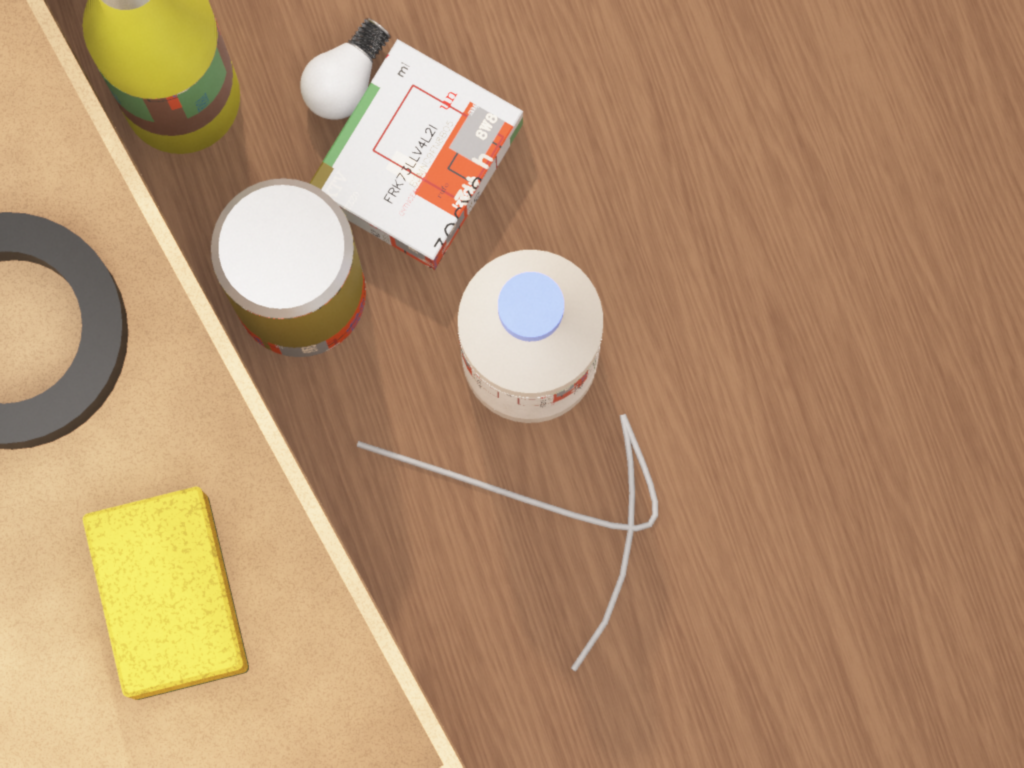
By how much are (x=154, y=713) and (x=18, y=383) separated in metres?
0.179

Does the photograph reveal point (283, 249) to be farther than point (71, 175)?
No

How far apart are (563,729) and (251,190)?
309mm

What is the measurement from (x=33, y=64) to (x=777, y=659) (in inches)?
18.89

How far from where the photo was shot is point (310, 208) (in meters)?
1.381

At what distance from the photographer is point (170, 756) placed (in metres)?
1.462

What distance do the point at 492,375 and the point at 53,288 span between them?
0.251m

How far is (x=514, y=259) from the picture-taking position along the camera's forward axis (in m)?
1.390

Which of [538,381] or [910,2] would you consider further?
[910,2]

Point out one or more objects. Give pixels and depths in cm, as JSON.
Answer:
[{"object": "bottle", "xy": [530, 335], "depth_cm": 134.6}]

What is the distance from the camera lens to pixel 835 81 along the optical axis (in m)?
1.515

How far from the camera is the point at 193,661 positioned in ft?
4.697

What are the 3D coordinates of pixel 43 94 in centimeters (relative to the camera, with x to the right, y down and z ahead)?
(-23.7, -14.7, 151.2)

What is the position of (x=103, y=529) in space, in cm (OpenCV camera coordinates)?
(-19.7, 7.0, 144.1)

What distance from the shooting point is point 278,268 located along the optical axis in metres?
1.377

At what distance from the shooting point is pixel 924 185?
4.942 ft

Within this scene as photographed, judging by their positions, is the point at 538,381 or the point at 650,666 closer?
the point at 538,381

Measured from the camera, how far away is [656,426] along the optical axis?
1489mm
